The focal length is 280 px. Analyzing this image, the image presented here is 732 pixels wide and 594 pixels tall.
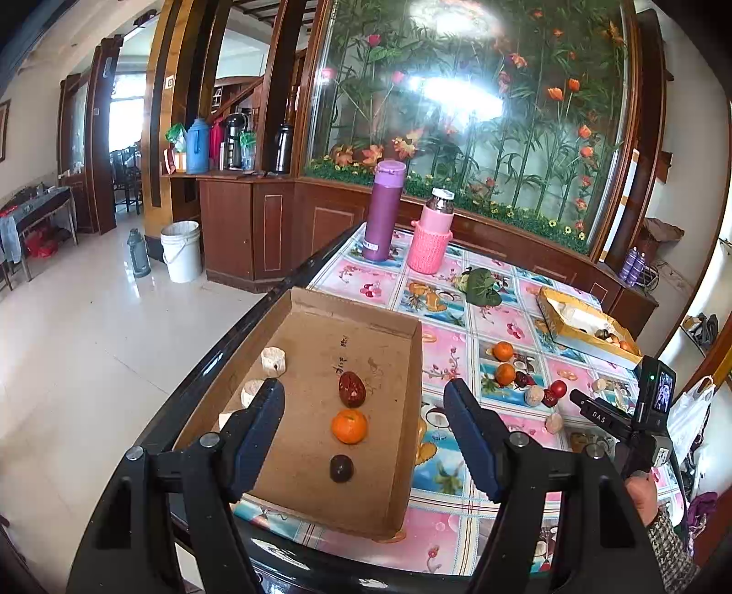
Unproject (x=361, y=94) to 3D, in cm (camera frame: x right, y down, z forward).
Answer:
(-1.8, -112.1, 117.1)

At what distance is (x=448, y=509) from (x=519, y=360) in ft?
0.959

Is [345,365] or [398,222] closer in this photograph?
[345,365]

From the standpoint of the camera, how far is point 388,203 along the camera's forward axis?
0.560m

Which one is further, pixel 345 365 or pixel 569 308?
pixel 569 308

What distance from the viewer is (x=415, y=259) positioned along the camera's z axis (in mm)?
609

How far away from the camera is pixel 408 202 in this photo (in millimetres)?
1347

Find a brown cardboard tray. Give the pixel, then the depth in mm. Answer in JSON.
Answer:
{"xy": [403, 457], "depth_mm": 248}

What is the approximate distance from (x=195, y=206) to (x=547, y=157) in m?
2.394

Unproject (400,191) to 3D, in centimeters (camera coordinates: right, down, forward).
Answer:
(7.7, -24.5, 55.5)

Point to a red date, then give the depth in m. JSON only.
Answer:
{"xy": [351, 389], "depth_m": 0.295}

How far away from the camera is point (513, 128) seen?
1087 millimetres

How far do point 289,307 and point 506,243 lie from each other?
4.248 ft

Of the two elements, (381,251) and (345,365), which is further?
(381,251)

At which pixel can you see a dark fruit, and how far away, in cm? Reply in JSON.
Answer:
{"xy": [342, 467], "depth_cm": 22.3}

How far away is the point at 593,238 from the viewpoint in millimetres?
1211

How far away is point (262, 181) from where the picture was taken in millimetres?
1342

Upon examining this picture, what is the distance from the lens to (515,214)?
1312 millimetres

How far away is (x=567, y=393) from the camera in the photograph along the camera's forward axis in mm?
365

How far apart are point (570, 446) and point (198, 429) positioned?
45.9cm
